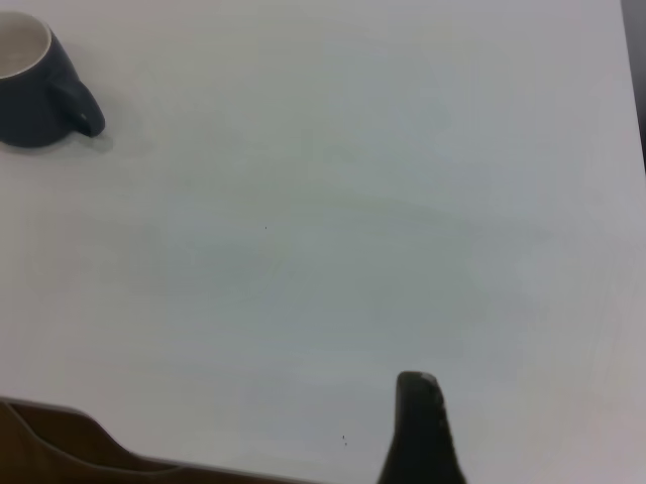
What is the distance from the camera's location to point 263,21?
0.652m

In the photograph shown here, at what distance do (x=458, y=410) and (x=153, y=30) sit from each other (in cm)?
47.5

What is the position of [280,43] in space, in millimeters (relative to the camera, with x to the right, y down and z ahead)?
(-39, -211, 638)

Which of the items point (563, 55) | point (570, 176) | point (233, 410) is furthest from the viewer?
point (563, 55)

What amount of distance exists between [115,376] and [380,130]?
1.062ft

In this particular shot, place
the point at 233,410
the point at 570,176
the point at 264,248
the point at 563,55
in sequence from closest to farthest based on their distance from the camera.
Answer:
the point at 233,410
the point at 264,248
the point at 570,176
the point at 563,55

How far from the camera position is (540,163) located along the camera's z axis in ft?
1.906

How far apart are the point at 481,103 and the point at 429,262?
0.630 ft

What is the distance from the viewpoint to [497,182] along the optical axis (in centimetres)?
56.9

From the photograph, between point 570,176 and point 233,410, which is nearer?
point 233,410

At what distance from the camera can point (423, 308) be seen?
1.656 feet

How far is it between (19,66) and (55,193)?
0.107 meters

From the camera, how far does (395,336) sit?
491 mm

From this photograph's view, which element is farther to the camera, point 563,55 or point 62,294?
point 563,55

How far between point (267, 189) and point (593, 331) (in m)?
0.298

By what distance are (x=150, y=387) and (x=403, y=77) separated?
38.6 centimetres

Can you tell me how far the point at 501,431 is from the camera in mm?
460

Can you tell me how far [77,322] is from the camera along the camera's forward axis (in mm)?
484

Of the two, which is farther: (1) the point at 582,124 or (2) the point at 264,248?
(1) the point at 582,124

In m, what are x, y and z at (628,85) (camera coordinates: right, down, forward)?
(0.318, -0.166, 0.635)

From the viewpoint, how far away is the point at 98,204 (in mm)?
535

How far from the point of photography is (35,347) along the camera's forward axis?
1.551 feet

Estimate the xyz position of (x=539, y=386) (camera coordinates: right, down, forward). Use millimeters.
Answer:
(171, 108, 478)
